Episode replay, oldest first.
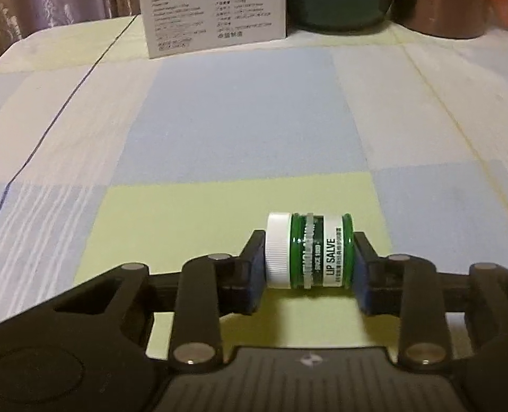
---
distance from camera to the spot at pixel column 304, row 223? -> Approximately 14.6 cm
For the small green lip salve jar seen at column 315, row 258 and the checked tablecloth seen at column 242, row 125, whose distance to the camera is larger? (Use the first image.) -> The checked tablecloth
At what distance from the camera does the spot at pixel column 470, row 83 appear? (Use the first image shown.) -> Approximately 27.5 cm
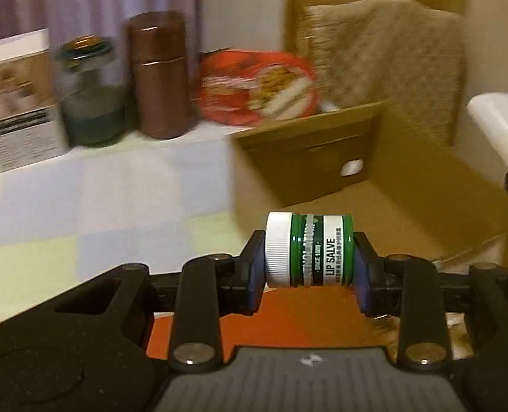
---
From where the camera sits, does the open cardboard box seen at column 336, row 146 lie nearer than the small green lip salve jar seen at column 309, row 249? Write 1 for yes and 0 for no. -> 0
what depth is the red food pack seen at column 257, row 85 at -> Approximately 64.4 cm
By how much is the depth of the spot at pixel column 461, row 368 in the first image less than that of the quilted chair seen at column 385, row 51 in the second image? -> 68.4 cm
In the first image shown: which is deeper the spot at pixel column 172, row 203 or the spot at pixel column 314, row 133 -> The spot at pixel column 314, row 133
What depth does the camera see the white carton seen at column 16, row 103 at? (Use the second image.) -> Approximately 51.6 cm
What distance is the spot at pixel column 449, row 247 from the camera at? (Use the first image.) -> Approximately 16.9 cm
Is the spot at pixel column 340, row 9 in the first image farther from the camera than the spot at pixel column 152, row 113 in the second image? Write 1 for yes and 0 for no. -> 0
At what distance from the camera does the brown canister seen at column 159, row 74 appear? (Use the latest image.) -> Approximately 58.5 cm
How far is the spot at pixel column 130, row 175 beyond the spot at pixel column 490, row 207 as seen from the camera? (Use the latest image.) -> Approximately 21.2 cm
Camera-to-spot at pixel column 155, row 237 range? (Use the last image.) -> Approximately 48.9 cm
